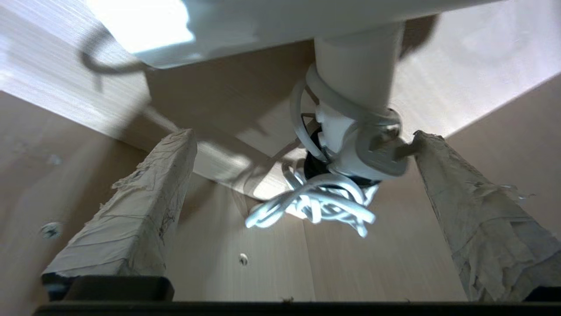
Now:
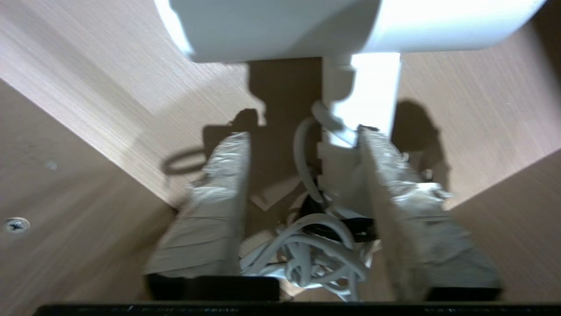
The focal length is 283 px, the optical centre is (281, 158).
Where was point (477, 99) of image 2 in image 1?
[475, 32]
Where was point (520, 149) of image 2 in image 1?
[508, 75]
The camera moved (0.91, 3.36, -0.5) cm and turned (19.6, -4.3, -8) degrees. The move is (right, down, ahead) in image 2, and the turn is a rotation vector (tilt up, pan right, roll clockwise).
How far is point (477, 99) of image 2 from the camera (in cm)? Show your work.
In image 1: (475, 32)
Lens distortion: small
Corrected for the turn = (475, 32) rotated by (-19.6, 4.3, 8) degrees = (501, 160)
Parallax in y = 160 − 99 = 61 px
Pixels from centre = 160 − 158 = 2 px
Depth = (focal length × move down − pixels from centre × move ahead) / parallax = (283 × 3.36 − 2 × (-0.5)) / 61 = (950.88 − (-1)) / 61 = 951.88 / 61 = 15.6 cm
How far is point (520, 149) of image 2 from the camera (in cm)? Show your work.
In image 1: (508, 75)
Lens distortion: small
Corrected for the turn = (508, 75) rotated by (-19.6, 4.3, 8) degrees = (543, 207)
Parallax in y = 207 − 149 = 58 px
Pixels from centre = 207 − 158 = 49 px
Depth = (focal length × move down − pixels from centre × move ahead) / parallax = (283 × 3.36 − 49 × (-0.5)) / 58 = (950.88 − (-24.5)) / 58 = 975.38 / 58 = 16.8 cm
